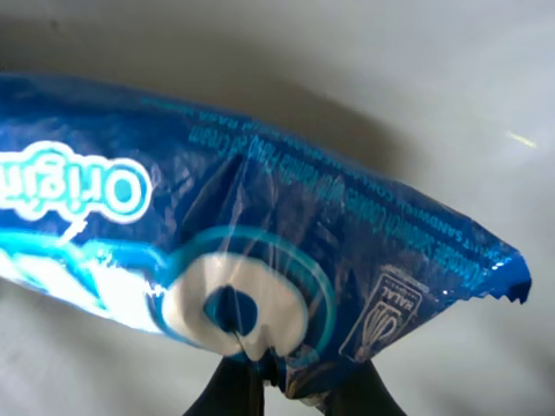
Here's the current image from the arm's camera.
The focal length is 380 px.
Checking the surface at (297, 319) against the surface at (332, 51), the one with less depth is the surface at (297, 319).
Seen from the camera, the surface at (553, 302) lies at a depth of 15.0 cm.
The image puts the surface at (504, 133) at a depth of 13.1 cm.
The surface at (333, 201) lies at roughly 7.6 cm from the camera.
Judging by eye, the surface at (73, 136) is 7.7 cm from the camera.
